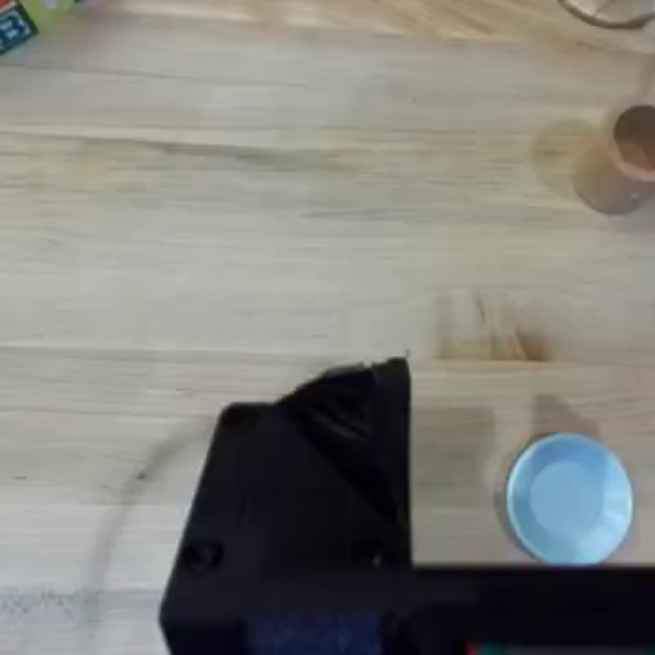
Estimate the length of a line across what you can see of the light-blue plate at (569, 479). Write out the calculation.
Physical size ≈ 7.8 cm
Opposite edges: (507, 499), (631, 499)
Size in the image = 631 - 507 = 124 px
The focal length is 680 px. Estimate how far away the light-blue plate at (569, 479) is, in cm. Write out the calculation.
Distance = focal length * physical size / size in the image = 680 * 7.8 / 124 = 42.8 cm
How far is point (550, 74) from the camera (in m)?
0.484
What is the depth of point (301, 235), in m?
0.443
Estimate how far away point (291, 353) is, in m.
0.428
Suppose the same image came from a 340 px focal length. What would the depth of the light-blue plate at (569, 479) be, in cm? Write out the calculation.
Distance = focal length * physical size / size in the image = 340 * 7.8 / 124 = 21.4 cm
